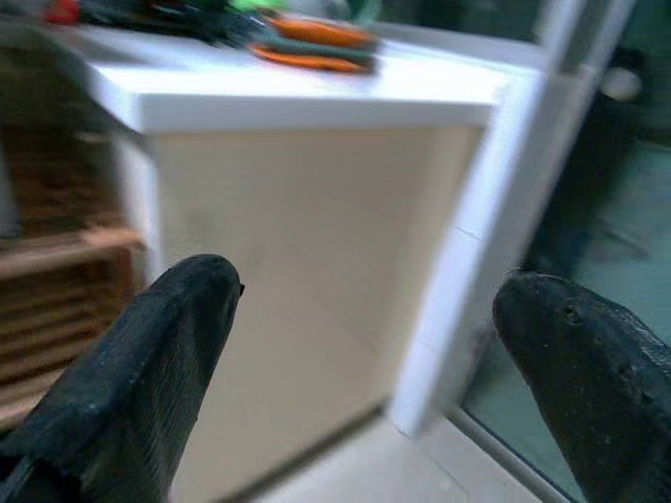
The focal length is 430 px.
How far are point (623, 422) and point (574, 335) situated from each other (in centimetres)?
1.5

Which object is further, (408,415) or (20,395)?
(408,415)

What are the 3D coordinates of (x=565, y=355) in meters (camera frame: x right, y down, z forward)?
(0.042, 0.020, 0.076)

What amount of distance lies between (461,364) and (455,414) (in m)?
0.255

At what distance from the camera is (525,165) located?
0.759m

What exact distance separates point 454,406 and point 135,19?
1199 mm

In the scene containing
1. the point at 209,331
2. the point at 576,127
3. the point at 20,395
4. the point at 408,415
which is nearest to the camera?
the point at 209,331

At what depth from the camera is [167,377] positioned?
0.067m

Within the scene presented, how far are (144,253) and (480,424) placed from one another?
106.4cm

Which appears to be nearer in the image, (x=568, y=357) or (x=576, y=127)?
(x=568, y=357)

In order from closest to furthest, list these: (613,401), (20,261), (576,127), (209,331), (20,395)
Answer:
(613,401)
(209,331)
(20,261)
(20,395)
(576,127)

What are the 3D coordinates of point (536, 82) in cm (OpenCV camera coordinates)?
(33.8, -27.3, 69.8)

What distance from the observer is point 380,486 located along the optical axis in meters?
0.972

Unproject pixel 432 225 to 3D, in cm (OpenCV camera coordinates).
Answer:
(18.6, -3.9, 79.1)

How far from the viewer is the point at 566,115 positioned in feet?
2.458

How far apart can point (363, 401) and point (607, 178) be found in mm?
688

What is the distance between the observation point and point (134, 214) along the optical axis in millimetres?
467

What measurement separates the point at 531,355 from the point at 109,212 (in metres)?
0.508

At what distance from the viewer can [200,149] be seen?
0.426m

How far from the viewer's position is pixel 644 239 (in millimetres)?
797

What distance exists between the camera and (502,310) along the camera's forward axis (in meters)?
0.099

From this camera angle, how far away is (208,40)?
854mm
